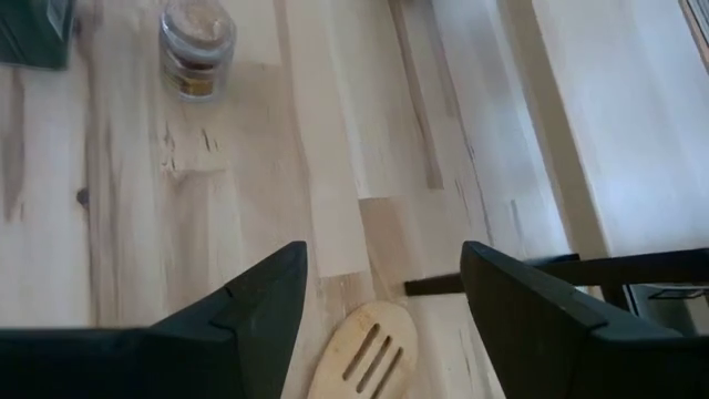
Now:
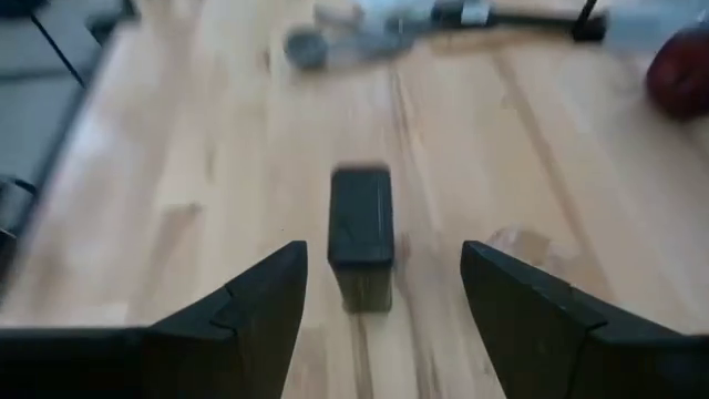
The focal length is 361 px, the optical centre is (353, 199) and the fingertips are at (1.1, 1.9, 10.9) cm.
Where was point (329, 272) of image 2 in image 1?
out of view
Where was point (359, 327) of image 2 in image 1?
[14, 80]
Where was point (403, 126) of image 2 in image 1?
out of view
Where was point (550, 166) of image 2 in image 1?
out of view
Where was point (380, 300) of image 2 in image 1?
[49, 57]
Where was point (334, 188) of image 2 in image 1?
out of view
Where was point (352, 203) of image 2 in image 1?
out of view
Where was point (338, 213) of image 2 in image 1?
out of view
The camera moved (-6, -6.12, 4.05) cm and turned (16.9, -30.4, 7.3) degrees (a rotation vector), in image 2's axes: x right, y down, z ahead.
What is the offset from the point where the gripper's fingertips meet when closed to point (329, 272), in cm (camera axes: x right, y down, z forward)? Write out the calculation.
Match in image 1: out of view, so can't triangulate
Depth ≈ 24.5 cm
Right of the camera = (x - centre x) × depth / focal length = (329 - 353) × 24.5 / 361 = -1.6 cm
Down from the camera = (y - centre y) × depth / focal length = (272 - 199) × 24.5 / 361 = 5.0 cm
Offset = (right, down, depth) - fingertips = (-1.6, 5.0, 24.5) - (1.1, 1.9, 10.9) = (-2.7, 3.1, 13.6) cm
Between the fingers? no
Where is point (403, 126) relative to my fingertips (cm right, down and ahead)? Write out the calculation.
Match in image 1: out of view, so can't triangulate
Depth ≈ 30.7 cm
Right of the camera = (x - centre x) × depth / focal length = (403 - 353) × 30.7 / 361 = 4.3 cm
Down from the camera = (y - centre y) × depth / focal length = (126 - 199) × 30.7 / 361 = -6.2 cm
Offset = (right, down, depth) - fingertips = (4.3, -6.2, 30.7) - (1.1, 1.9, 10.9) = (3.2, -8.1, 19.8) cm
Between the fingers? no
